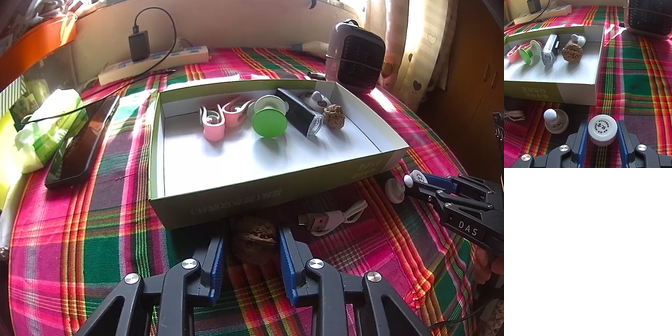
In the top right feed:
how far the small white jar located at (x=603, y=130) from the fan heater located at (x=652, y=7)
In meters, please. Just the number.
0.238

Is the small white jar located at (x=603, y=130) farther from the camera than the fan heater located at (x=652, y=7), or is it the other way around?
fan heater

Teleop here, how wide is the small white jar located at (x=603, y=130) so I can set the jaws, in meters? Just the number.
0.026

